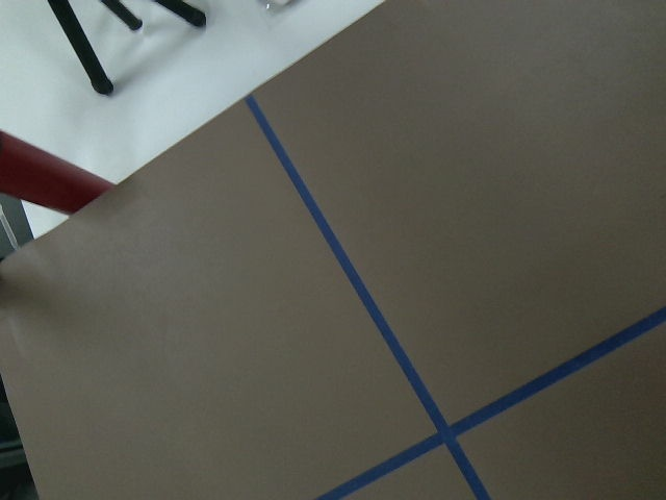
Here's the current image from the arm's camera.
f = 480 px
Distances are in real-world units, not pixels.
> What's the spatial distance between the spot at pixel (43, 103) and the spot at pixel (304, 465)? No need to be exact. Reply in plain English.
Close to 67 centimetres.
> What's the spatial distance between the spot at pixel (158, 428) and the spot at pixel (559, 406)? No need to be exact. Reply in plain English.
Close to 37 centimetres.
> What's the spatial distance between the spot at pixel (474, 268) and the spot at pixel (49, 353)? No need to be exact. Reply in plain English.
Close to 46 centimetres.
